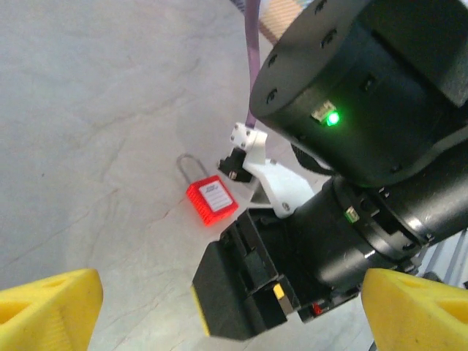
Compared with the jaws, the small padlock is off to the left.
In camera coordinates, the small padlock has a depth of 11.9in.
